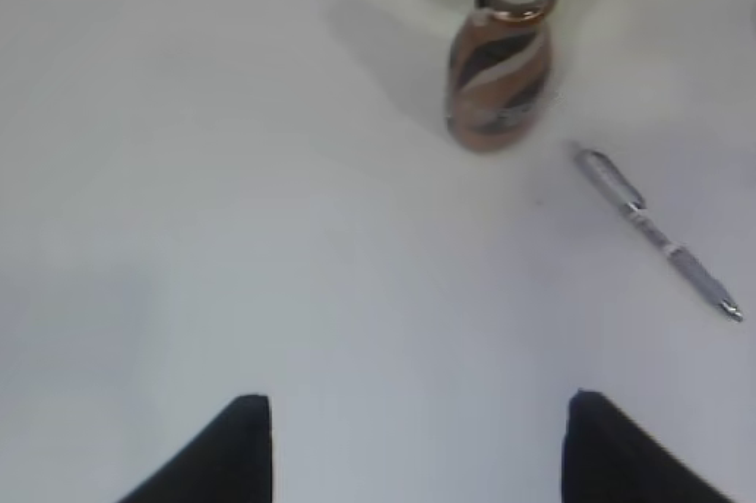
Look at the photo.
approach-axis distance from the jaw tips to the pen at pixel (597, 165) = 33 cm
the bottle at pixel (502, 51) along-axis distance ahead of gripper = 26 cm
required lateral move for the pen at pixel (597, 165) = right
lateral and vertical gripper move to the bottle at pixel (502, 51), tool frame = 4 cm right / 4 cm up
